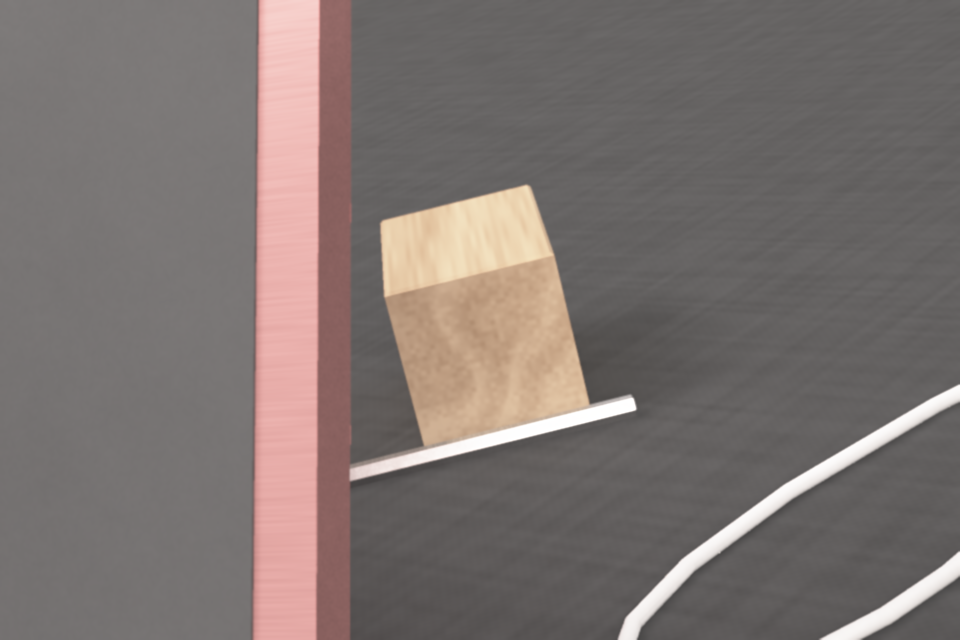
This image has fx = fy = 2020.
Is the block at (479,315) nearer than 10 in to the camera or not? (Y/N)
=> N
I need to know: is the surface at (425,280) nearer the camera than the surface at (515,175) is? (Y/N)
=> Y
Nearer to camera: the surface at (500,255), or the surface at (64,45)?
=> the surface at (64,45)
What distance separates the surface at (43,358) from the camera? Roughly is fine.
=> 11 in
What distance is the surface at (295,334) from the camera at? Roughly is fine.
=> 10 in
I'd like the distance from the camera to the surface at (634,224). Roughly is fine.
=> 24 in
